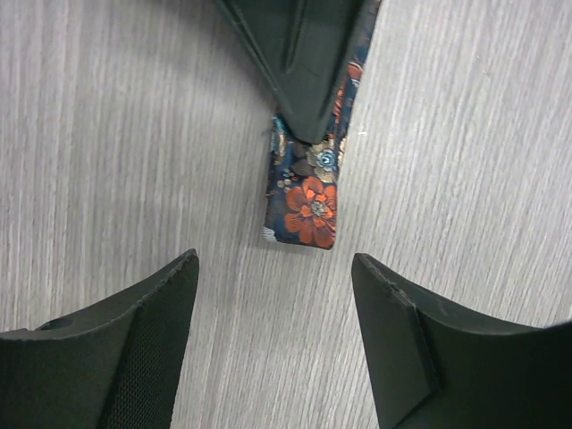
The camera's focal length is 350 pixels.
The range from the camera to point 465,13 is 0.17m.
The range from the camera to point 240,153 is 0.18m.
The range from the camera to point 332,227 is 0.16m.
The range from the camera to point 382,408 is 0.11m.
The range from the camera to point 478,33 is 0.18m.
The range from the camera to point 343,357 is 0.21m.
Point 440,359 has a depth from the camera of 0.07m.
